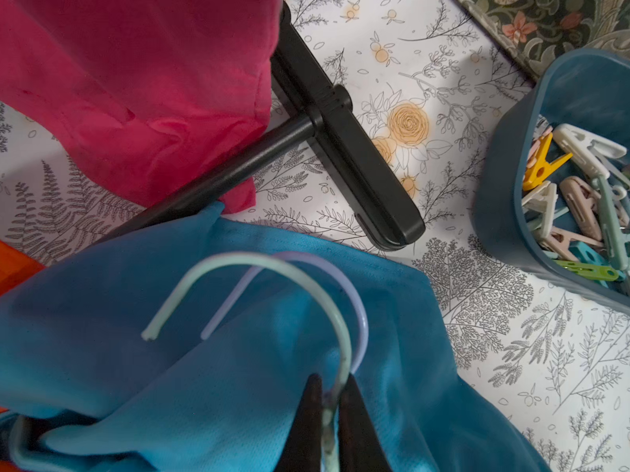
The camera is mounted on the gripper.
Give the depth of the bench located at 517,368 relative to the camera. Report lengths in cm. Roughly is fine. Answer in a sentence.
The depth of the bench located at 517,368 is 22 centimetres.
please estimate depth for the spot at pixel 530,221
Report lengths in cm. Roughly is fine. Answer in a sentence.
Measured from the camera, the spot at pixel 530,221 is 23 centimetres away.
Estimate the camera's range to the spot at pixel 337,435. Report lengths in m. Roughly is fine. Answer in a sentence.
From the lens, the spot at pixel 337,435 is about 0.07 metres away.
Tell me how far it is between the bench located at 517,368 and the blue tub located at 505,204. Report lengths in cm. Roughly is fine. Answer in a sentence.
Measured point to point, the bench located at 517,368 and the blue tub located at 505,204 are 14 centimetres apart.
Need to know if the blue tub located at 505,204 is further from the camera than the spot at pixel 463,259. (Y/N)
N
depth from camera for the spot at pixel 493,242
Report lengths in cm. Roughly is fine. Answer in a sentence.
The depth of the spot at pixel 493,242 is 21 centimetres.
